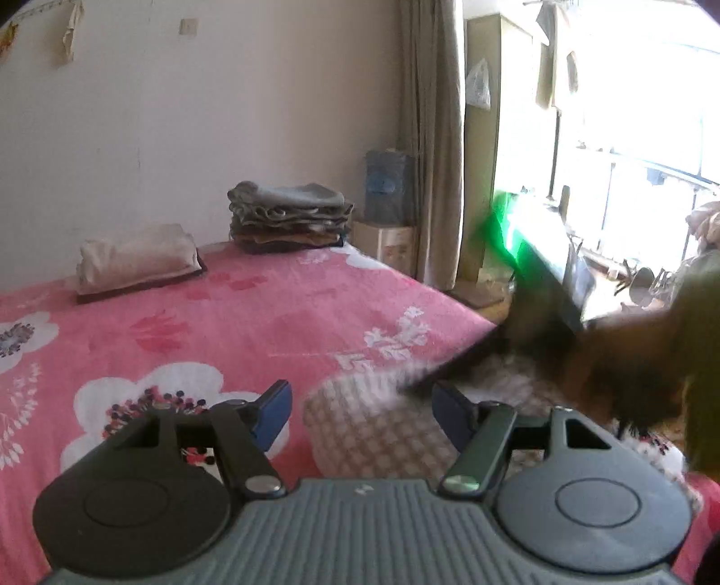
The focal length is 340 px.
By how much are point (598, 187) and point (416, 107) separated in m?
1.89

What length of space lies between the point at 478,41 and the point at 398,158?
988 mm

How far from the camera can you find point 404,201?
1.61 metres

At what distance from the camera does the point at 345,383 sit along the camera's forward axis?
242 mm

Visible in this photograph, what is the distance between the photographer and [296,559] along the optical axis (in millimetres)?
41

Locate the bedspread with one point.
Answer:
(252, 310)

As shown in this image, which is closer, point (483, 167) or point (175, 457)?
point (175, 457)

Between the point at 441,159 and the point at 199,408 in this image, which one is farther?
the point at 441,159

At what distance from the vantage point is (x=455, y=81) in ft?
4.37

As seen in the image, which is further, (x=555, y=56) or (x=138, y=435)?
(x=555, y=56)

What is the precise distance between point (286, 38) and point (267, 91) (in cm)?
31.5

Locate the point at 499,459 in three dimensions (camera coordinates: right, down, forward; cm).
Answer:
(3.2, 3.5, 6.8)

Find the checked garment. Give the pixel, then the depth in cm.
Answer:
(373,418), 21.1 cm

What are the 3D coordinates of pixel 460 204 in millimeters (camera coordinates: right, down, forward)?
(488, -522, 1573)

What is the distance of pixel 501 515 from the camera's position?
48mm

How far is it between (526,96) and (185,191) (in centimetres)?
204.6

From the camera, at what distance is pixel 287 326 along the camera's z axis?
1.512 ft

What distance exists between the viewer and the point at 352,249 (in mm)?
786

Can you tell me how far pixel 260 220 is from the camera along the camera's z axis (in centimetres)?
68.4
